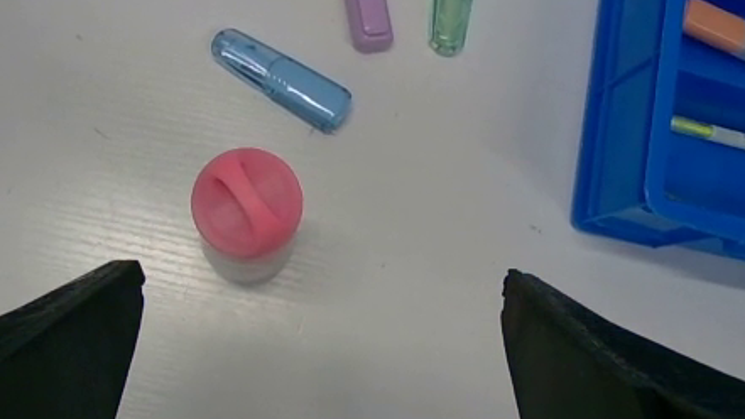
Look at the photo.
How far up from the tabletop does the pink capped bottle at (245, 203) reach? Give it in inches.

5.2 inches

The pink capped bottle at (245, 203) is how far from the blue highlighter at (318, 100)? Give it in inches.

5.7 inches

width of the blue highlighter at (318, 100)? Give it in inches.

1.0 inches

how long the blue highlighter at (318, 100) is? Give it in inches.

3.4 inches

